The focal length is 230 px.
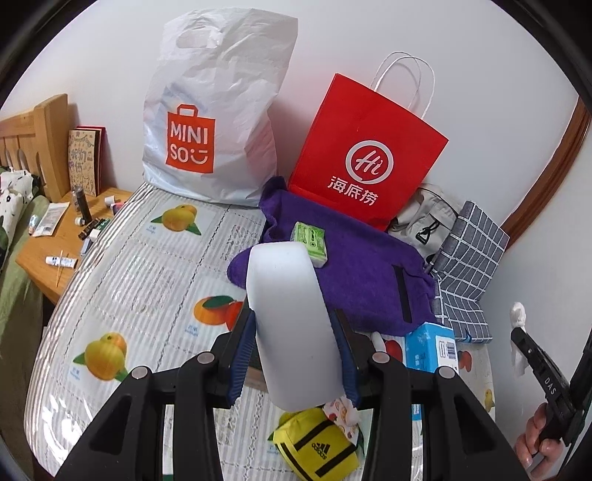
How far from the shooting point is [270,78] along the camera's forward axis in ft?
0.71

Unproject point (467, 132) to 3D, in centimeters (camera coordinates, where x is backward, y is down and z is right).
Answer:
(-35.9, -29.7, 41.7)

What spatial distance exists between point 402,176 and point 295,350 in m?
0.38

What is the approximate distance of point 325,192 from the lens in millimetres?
412

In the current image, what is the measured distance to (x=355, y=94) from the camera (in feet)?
0.89

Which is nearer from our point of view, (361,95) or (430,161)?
(361,95)

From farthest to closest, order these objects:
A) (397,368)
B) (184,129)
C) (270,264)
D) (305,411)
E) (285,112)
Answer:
1. (285,112)
2. (184,129)
3. (305,411)
4. (270,264)
5. (397,368)

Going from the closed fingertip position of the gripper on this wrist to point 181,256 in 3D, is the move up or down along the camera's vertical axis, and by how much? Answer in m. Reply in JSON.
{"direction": "up", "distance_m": 0.035}

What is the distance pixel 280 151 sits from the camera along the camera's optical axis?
0.46 meters

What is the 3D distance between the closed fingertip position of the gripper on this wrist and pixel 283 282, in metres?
0.04

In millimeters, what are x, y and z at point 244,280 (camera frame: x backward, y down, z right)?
(-287, 29, -62)

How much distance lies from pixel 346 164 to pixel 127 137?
1.851 feet

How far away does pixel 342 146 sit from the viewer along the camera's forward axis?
1.111ft

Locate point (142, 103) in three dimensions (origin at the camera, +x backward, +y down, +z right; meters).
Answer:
(-0.364, -0.373, -0.362)

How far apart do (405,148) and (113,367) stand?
0.52 m

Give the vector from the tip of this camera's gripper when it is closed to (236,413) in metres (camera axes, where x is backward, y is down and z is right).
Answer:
(-0.074, 0.139, -0.062)

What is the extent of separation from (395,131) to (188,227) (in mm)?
368

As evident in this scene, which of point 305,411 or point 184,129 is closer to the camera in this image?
point 305,411

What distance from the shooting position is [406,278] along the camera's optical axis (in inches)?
17.24

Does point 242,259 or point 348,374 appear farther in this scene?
point 242,259

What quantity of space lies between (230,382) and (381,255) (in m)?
0.44

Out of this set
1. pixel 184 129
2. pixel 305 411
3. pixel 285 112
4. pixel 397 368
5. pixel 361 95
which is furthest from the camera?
pixel 285 112

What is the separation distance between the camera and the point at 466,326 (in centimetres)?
39.3

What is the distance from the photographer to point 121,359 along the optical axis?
18.8 cm

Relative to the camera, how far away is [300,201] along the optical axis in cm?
41.7

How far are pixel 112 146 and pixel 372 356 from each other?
74.9 cm

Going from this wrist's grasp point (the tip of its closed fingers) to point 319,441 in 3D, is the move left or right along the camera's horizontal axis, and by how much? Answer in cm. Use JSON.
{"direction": "right", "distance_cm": 3.0}
